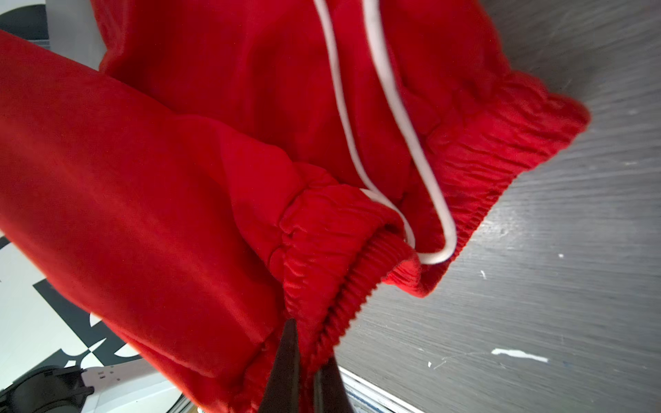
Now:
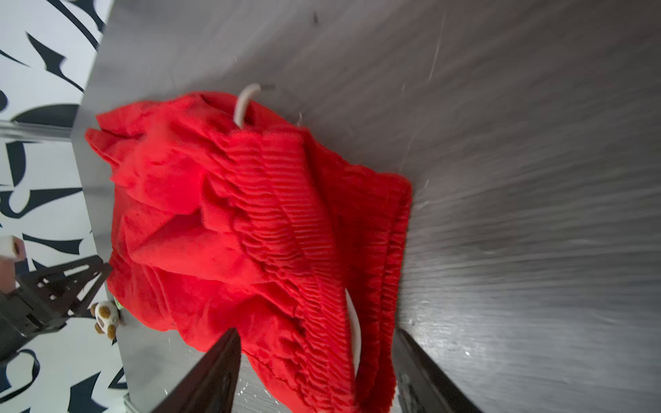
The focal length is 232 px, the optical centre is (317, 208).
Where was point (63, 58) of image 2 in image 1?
out of view
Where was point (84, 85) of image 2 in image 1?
out of view
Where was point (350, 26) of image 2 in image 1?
out of view
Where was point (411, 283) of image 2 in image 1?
[512, 196]
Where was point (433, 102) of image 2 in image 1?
out of view
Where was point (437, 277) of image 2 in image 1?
[546, 190]
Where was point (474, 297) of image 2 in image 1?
[589, 207]
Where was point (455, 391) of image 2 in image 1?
on the gripper
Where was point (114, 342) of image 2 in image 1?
hidden
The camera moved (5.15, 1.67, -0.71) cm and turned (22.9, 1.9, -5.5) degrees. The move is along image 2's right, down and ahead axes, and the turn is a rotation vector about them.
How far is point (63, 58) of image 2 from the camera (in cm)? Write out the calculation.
Same point in image 1: out of view, so can't triangulate
Depth by eye ≈ 45.1 cm
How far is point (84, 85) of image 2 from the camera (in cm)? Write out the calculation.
Same point in image 1: out of view, so can't triangulate
Depth by eye ≈ 52.3 cm
